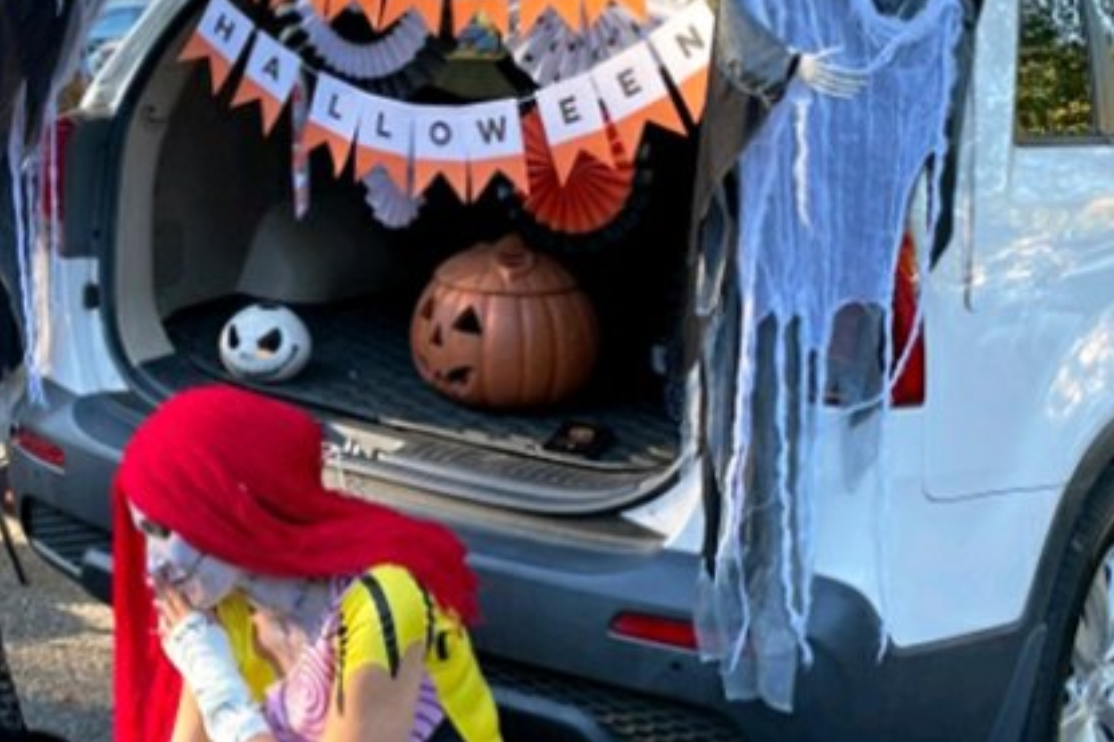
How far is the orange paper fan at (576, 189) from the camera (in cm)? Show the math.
Opposite edges: (534, 106), (534, 223)
True span ≈ 24.2 cm
Span in pixels = 223 - 106 = 117 px
Focal length ≈ 1990 px
Distance = focal length * true span / span in pixels = 1990 * 24.2 / 117 = 411.6 cm
